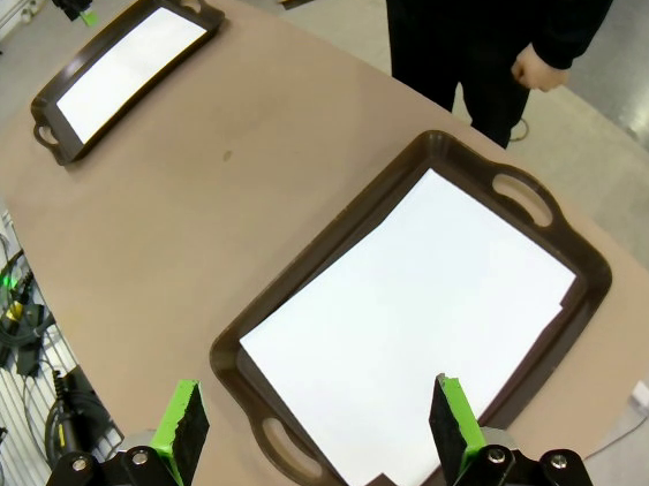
What distance is the spot at 349,321 from the camera at? Roughly is fine. Don't use digits.
=> Forty-six centimetres
distance camera the spot at 239,300
Roughly is fine. Don't use digits.
=> Forty-nine centimetres
Estimate the distance from the camera to the spot at 125,65. Roughly is fine. Don't use digits.
=> Sixty-nine centimetres
Kindly provide the distance between the spot at 179,464 and the spot at 125,65. Roughly is fine. Don't use digits.
=> Eighty centimetres
Estimate the camera's range to the spot at 472,135. Roughly is fine. Don't use digits.
=> Fifty-one centimetres
